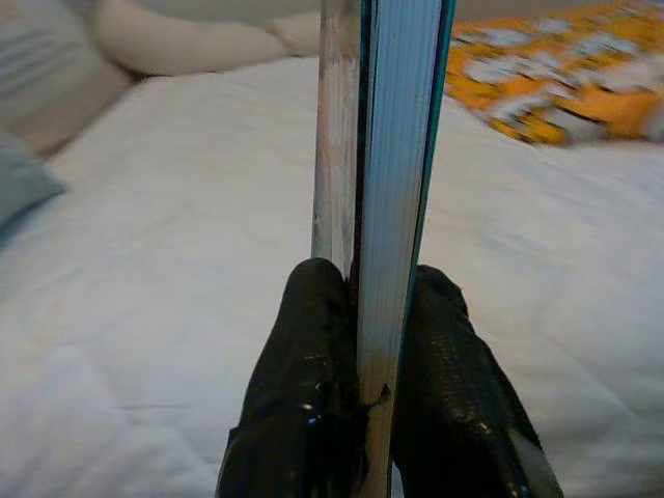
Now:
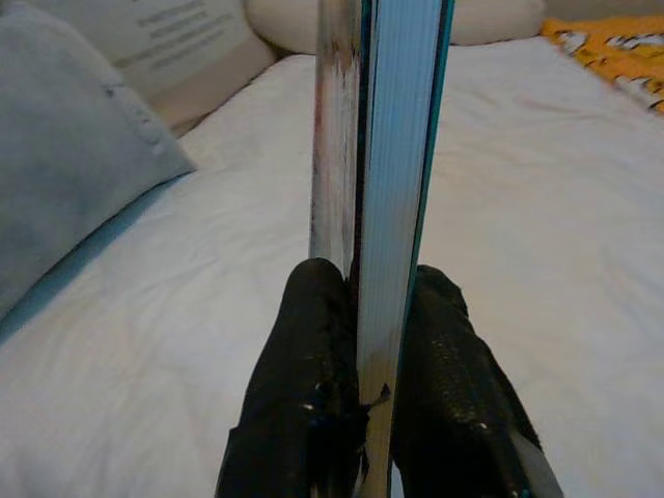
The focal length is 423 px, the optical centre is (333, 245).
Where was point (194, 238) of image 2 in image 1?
[76, 246]
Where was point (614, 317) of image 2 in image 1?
hidden
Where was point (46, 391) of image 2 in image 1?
out of view
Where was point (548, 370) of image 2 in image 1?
hidden
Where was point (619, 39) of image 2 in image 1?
hidden
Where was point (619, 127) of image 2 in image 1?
hidden
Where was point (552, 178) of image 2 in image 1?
hidden
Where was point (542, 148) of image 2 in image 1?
hidden
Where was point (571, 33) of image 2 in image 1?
hidden
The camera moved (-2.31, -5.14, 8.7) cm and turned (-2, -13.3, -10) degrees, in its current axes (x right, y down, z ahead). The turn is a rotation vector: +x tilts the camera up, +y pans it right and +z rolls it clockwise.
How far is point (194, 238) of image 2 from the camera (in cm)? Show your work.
In image 1: (76, 246)
Lens distortion: small
Without the rotation = (76, 246) rotated by (2, 13.3, 10) degrees = (199, 200)
Disparity in y = 200 - 238 = -38 px
Pixels from centre = 200 - 245 = -45 px
Depth = (focal length * move down - pixels from centre * move ahead) / disparity = (423 * (-5.14) - (-45) * 8.7) / (-38) = (-2174.22 - (-391.5)) / (-38) = -1782.72 / (-38) = 46.9 cm
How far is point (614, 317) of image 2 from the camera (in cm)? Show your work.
In image 1: hidden, so can't triangulate
Depth by eye ~ 32.0 cm
